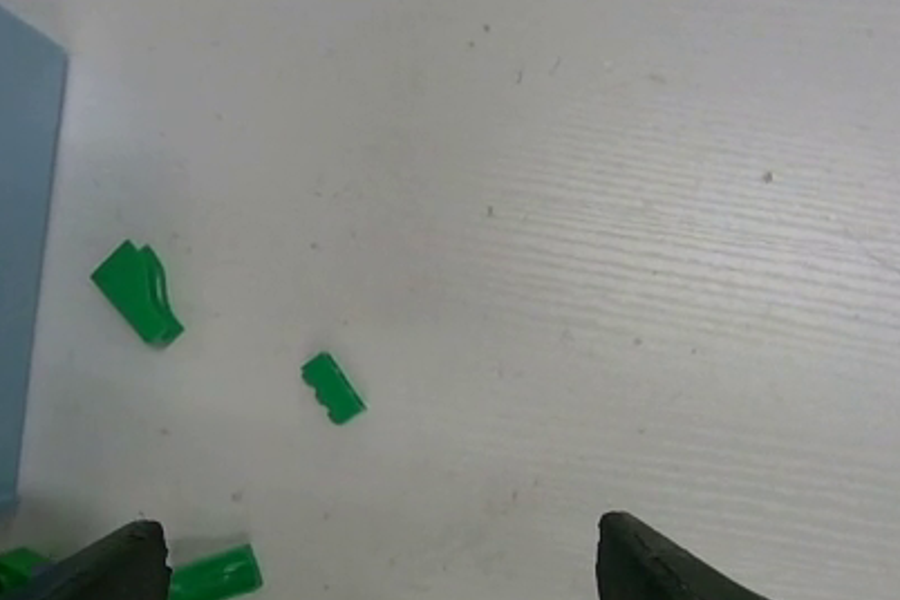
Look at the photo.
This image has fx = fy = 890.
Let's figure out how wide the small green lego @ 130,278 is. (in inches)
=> 0.7 inches
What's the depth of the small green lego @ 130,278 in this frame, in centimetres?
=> 29.6 centimetres
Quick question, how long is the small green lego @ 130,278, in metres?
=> 0.034 metres
